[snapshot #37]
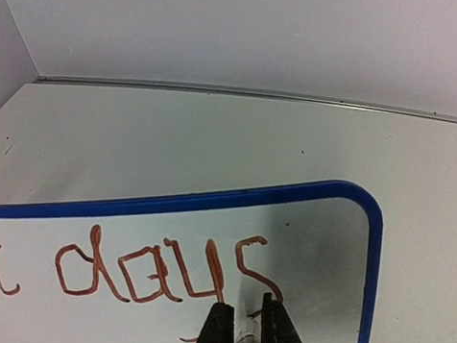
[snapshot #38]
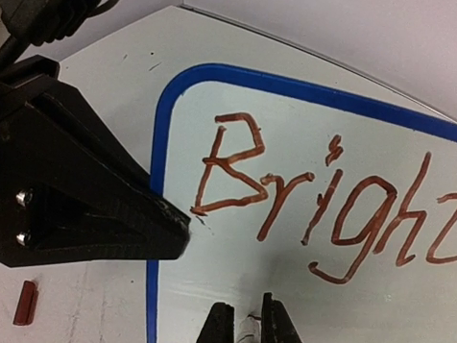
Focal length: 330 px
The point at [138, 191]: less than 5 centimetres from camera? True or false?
false

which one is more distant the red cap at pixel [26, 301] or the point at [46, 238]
the red cap at pixel [26, 301]

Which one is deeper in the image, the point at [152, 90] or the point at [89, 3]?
the point at [152, 90]

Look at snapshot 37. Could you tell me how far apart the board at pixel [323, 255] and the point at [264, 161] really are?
around 28.0 centimetres

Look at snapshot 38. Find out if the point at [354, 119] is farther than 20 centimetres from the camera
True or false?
false

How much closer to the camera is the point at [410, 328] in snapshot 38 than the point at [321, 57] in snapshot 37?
32.4 centimetres

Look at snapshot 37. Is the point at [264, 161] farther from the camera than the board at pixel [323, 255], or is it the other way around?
the point at [264, 161]

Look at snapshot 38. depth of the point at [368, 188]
around 10.6 centimetres

